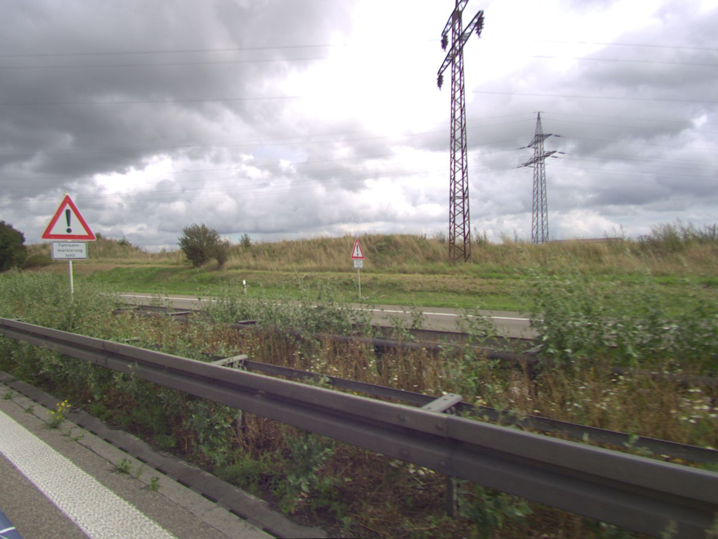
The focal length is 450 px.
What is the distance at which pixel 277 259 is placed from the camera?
36.9 m

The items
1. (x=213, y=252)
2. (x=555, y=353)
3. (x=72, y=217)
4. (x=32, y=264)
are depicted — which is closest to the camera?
(x=555, y=353)

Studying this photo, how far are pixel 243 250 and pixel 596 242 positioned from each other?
29874 millimetres

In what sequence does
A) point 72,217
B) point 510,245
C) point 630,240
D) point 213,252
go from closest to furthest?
point 72,217
point 630,240
point 510,245
point 213,252

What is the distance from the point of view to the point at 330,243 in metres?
35.4

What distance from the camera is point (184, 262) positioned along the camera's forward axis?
4034 cm

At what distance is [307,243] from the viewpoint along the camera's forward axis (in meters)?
38.3

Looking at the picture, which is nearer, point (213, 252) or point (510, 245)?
point (510, 245)

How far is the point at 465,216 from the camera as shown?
26065 mm

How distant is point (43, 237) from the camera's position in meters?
9.37

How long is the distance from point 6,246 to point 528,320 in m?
91.3

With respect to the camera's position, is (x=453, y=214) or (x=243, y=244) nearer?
(x=453, y=214)

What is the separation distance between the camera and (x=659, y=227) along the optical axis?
25566 millimetres

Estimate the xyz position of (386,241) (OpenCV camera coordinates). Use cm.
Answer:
(196, -200, 3304)

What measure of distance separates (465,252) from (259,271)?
14.3 meters

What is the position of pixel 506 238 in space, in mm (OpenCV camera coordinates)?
(10221, -2090, 32078)

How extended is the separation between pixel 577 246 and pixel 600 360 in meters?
24.6

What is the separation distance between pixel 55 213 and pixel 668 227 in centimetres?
2535

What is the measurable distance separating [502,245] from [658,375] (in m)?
27.9

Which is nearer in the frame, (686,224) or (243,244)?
(686,224)

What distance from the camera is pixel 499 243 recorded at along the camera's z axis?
30.0m

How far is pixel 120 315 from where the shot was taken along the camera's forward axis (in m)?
7.97

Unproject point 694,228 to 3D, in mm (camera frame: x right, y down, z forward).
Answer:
(15527, -1860, 22034)
